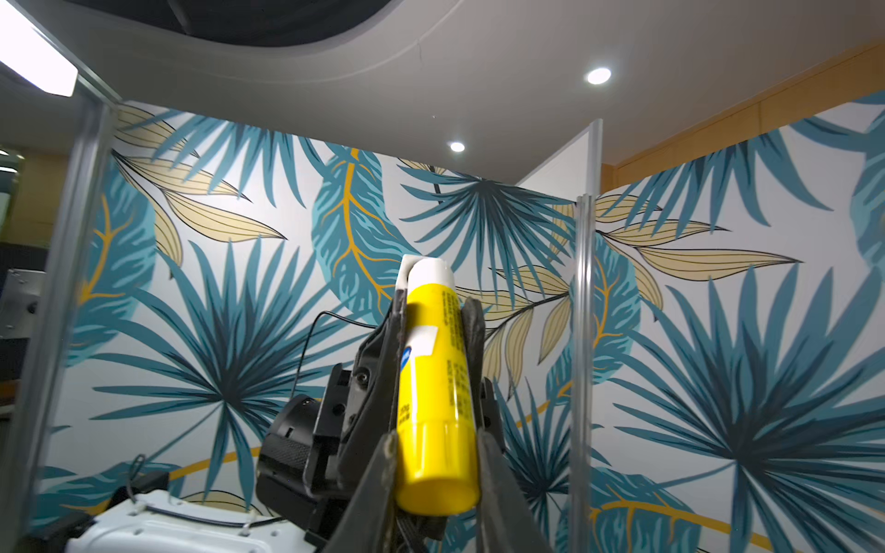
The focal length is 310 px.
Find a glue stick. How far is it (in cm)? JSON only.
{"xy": [434, 383], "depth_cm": 9.6}
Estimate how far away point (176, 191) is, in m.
0.554
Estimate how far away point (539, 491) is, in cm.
72.5
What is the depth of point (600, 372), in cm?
73.2
